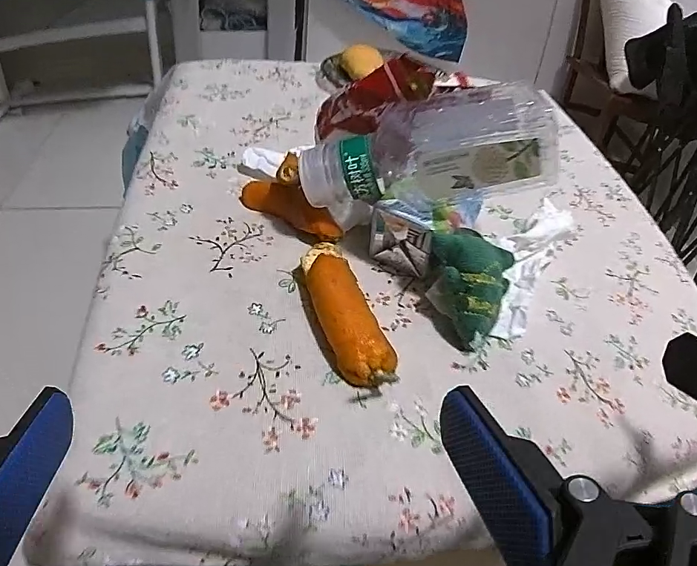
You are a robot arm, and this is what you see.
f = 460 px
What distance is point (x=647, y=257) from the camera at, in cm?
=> Point (x=647, y=257) sits about 35.4 cm away.
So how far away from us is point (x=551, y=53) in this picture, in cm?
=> Roughly 128.4 cm.
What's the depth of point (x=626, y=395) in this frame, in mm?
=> Looks like 256 mm.
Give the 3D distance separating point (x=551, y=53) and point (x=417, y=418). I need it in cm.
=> Best guess: 148.9 cm.
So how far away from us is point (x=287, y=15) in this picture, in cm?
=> Maybe 112.9 cm.
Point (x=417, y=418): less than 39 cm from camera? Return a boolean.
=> true
